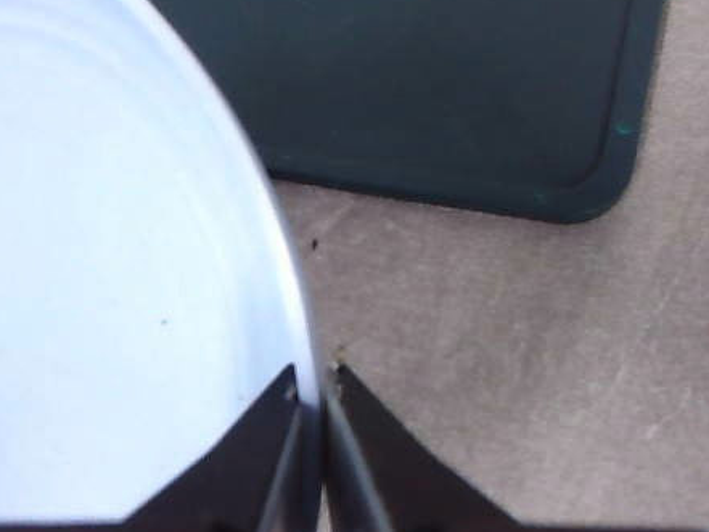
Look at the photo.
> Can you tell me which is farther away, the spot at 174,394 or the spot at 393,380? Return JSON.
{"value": "spot at 393,380"}
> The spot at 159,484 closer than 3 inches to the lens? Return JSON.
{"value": false}
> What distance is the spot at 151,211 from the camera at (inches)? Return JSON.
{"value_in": 6.0}
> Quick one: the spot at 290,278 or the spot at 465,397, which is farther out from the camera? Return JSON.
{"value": "spot at 465,397"}
